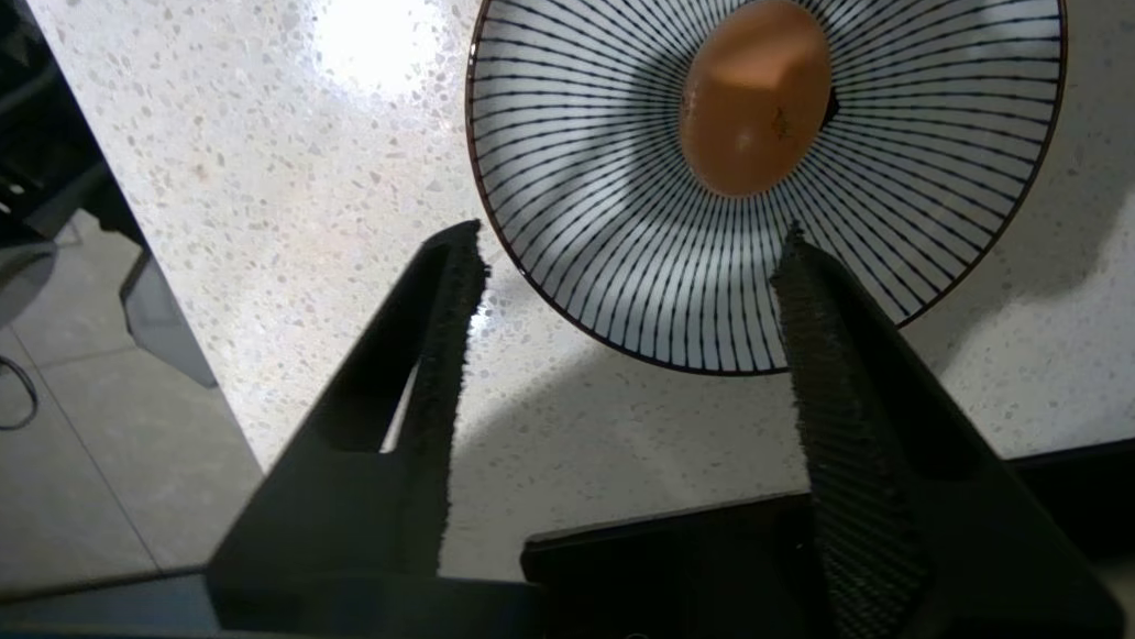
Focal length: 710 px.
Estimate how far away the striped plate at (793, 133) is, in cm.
22.7
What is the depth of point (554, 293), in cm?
25.3
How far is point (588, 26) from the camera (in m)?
0.234
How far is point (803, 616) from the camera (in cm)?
35.0
